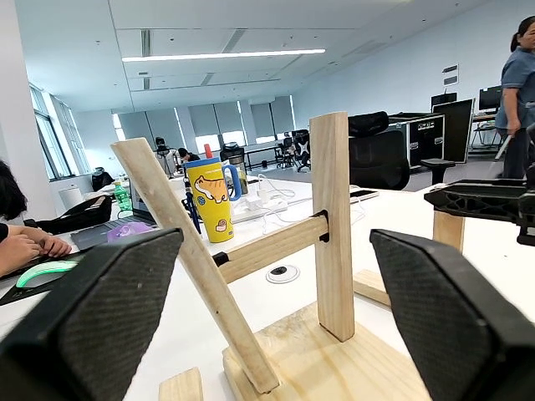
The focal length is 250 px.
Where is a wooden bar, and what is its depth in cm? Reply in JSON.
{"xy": [135, 154], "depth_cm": 14.9}
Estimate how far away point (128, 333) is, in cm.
6.5
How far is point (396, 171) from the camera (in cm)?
152.4
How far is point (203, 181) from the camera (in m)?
0.605
